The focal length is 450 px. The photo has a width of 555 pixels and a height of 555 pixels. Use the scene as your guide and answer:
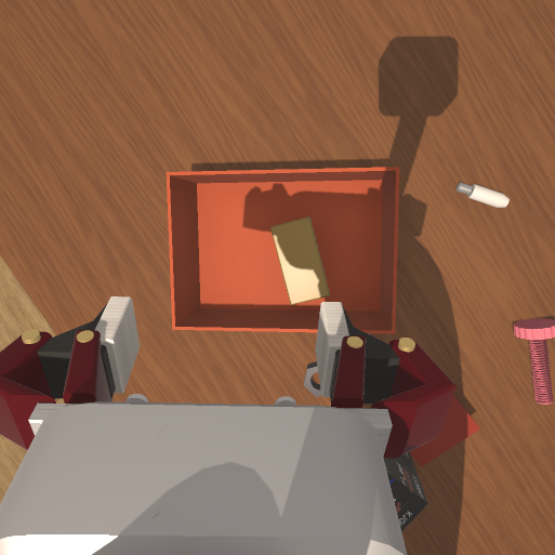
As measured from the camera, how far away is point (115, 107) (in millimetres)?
472

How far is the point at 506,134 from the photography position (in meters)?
0.44

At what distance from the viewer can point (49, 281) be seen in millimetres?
505

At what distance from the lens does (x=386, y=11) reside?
0.43m

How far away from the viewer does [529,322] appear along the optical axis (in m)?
0.44

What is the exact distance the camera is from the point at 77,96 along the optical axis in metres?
0.47

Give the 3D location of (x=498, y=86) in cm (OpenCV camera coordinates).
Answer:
(21.1, -18.3, 43.1)

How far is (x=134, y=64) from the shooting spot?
0.46 metres

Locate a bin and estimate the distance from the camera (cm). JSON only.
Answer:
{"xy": [243, 254], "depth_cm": 47.4}

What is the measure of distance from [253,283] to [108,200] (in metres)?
0.18

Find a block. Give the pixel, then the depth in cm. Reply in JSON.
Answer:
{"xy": [300, 261], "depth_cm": 44.5}

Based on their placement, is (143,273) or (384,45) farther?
(143,273)

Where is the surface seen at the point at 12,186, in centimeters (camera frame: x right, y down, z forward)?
(-29.5, -10.1, 49.5)

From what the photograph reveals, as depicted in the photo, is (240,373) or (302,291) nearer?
(302,291)

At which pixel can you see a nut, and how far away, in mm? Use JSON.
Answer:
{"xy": [308, 380], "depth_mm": 470}

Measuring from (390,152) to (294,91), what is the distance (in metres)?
0.11

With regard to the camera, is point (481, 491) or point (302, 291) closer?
point (302, 291)

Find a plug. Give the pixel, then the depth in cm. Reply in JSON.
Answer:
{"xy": [484, 195], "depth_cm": 43.2}

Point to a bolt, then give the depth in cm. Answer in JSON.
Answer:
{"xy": [539, 353], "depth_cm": 43.4}

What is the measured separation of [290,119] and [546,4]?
0.26m

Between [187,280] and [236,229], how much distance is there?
0.08 m

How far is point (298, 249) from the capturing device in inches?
17.49
